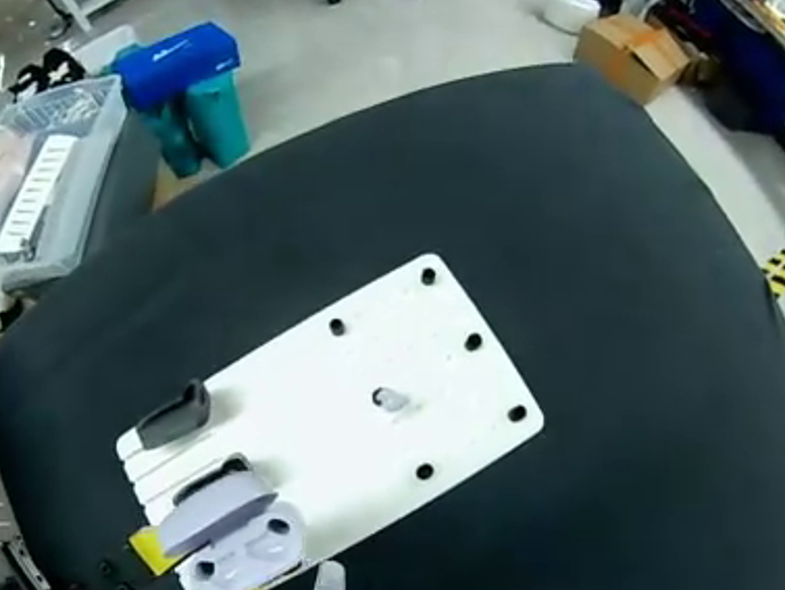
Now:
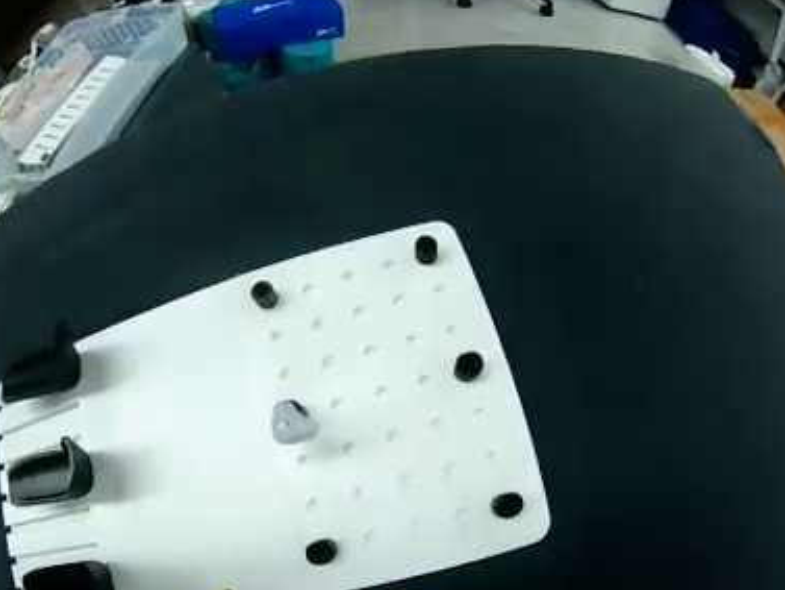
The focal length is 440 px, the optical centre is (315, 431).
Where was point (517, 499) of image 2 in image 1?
[522, 409]
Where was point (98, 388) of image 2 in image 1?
[225, 419]
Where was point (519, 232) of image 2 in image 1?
[476, 247]
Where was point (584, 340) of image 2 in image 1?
[532, 307]
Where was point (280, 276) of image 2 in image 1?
[340, 312]
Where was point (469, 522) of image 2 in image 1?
[500, 430]
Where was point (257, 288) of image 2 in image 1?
[332, 324]
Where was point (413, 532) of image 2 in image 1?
[471, 445]
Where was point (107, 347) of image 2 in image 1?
[221, 388]
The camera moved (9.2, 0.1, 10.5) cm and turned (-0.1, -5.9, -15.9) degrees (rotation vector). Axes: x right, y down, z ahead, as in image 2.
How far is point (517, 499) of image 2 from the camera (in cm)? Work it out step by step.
Match in image 1: (522, 409)
Lens distortion: too large to triangulate
Depth: about 16.7 cm
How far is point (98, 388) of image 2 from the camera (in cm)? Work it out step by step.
Match in image 1: (225, 419)
Lens distortion: too large to triangulate
Depth: about 22.2 cm
